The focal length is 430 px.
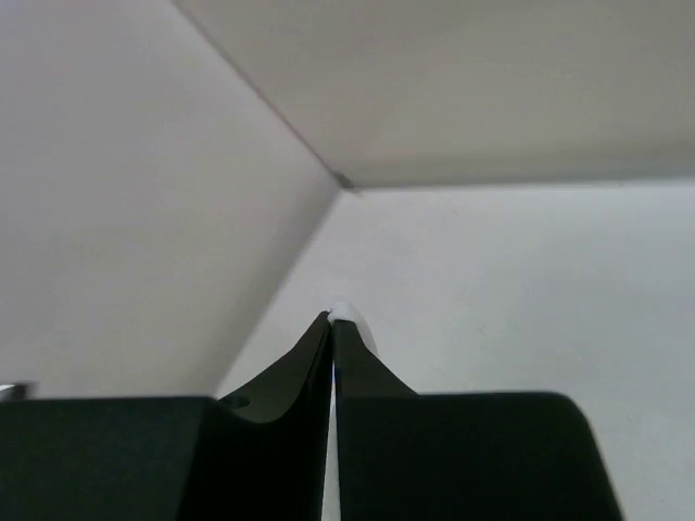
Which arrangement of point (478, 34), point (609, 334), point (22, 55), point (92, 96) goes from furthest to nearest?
point (92, 96), point (22, 55), point (478, 34), point (609, 334)

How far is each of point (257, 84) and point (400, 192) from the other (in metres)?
0.324

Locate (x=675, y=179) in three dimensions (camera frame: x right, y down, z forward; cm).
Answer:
(34.1, -8.8, 44.0)

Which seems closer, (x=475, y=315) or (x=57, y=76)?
(x=475, y=315)

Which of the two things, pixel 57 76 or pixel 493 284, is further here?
pixel 57 76

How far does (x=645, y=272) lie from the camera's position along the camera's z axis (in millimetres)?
406

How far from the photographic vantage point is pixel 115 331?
27.45 inches

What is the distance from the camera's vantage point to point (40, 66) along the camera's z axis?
0.587m

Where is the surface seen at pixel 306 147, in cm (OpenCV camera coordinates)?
(-8.8, -24.3, 88.3)

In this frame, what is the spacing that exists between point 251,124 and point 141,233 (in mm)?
284

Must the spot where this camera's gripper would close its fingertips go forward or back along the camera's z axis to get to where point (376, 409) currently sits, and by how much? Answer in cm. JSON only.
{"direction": "back", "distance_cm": 11.6}

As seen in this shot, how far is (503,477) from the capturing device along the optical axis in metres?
0.030

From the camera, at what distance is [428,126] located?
616 mm

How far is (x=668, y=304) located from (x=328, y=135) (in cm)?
59.3

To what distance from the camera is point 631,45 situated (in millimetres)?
371

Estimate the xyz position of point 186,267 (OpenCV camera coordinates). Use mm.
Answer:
(-291, 6, 760)

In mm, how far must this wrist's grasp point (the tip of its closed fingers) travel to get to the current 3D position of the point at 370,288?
496

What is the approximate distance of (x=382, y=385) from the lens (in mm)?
84

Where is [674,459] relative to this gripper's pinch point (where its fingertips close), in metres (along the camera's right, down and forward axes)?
(0.248, 0.127, 0.167)

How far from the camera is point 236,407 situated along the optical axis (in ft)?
0.240

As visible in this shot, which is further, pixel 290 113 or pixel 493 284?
pixel 290 113

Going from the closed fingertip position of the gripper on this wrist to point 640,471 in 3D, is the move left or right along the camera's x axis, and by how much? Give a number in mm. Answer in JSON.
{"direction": "right", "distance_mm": 228}

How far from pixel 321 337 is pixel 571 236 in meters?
0.448

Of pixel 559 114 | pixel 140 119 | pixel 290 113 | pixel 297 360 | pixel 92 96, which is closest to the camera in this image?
pixel 297 360

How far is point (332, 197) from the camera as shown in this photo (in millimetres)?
918

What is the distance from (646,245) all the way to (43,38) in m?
0.794

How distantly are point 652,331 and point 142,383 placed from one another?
73.8 centimetres
